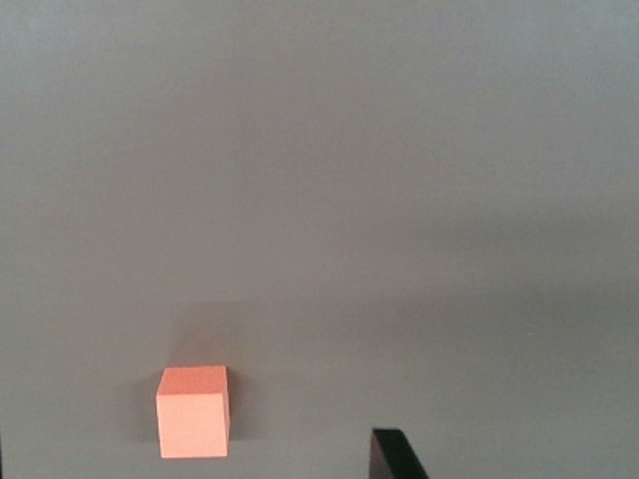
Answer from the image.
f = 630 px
Would turning the camera right swing it away from or toward the orange block located at (193,412)?
Away from.

After spinning the image a half circle, would the orange block located at (193,412) lie right or left of centre?
Right.

